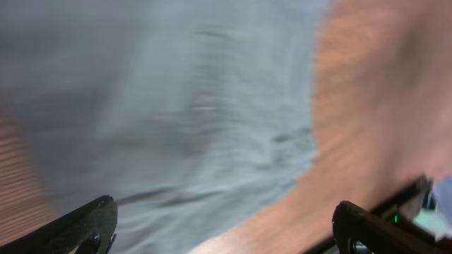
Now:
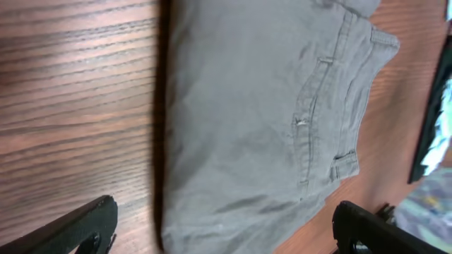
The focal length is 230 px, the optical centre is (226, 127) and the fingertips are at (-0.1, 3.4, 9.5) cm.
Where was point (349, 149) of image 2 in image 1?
[296, 127]
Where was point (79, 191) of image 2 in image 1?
out of view
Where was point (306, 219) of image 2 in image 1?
[263, 203]
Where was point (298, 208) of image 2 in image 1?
[239, 195]
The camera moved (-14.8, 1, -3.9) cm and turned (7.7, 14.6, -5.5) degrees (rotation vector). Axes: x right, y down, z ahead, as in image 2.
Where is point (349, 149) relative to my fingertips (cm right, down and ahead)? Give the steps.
Match in image 1: (296, 127)
Lens distortion: small
Without the rotation = (296, 127) rotated by (-7.7, -14.6, 5.5) degrees = (234, 161)
Disparity in x = 234 - 349 = -115 px
Pixels from centre = 234 - 226 = 8 px
Depth = (focal length * move right - pixels from centre * move ahead) / disparity = (230 * (-14.8) - 8 * (-3.9)) / (-115) = (-3404 - (-31.2)) / (-115) = -3372.8 / (-115) = 29.3 cm
Right of the camera = (x - centre x) * depth / focal length = (349 - 226) * 29.3 / 230 = 15.7 cm
Down from the camera = (y - centre y) * depth / focal length = (149 - 127) * 29.3 / 230 = 2.8 cm
From the fingertips = (right, down, depth) - fingertips = (15.7, 2.8, 29.3) - (-0.1, 3.4, 9.5) = (15.8, -0.6, 19.8) cm
Between the fingers? no
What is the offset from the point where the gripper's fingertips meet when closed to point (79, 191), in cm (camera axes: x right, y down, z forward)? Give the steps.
Match in image 1: out of view, so can't triangulate
Estimated depth ≈ 15.3 cm
Right of the camera = (x - centre x) * depth / focal length = (79 - 226) * 15.3 / 230 = -9.8 cm
Down from the camera = (y - centre y) * depth / focal length = (191 - 127) * 15.3 / 230 = 4.3 cm
From the fingertips = (right, down, depth) - fingertips = (-9.8, 4.3, 15.3) - (-0.1, 3.4, 9.5) = (-9.7, 0.9, 5.8) cm
Between the fingers? no
